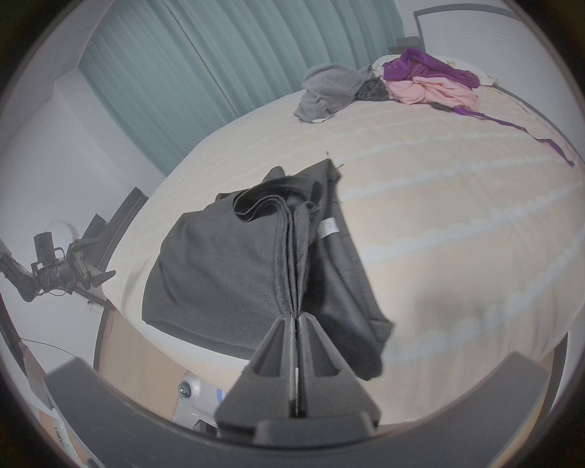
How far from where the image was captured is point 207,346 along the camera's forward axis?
123 mm

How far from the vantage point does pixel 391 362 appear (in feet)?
0.243

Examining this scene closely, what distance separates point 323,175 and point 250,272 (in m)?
0.124

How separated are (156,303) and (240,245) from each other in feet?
0.511

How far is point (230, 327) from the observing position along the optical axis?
12.2cm

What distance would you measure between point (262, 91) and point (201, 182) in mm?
1363

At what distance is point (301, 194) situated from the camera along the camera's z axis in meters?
0.159

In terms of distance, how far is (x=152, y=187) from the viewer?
180.2 cm

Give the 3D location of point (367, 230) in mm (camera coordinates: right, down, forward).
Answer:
(69, -4, 136)

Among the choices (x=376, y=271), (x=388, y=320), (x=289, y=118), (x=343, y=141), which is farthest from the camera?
(x=289, y=118)

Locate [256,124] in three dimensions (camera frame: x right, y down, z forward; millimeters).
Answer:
(-155, -475, 590)

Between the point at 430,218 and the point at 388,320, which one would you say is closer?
the point at 388,320

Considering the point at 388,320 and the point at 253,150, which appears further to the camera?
the point at 253,150

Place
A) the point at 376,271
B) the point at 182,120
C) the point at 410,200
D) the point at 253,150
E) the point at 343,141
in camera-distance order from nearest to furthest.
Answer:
the point at 376,271
the point at 410,200
the point at 343,141
the point at 253,150
the point at 182,120

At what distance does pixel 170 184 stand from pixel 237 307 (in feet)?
2.757

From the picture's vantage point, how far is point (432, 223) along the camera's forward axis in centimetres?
11.1

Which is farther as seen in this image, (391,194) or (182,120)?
(182,120)

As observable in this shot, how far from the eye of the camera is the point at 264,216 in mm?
162

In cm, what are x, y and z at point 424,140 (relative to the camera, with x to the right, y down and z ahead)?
(19.6, -13.9, 16.9)

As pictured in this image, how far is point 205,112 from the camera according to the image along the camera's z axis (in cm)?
127.6

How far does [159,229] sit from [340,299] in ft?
1.615

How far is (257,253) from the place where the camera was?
0.141m

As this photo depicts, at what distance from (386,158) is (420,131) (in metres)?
0.107
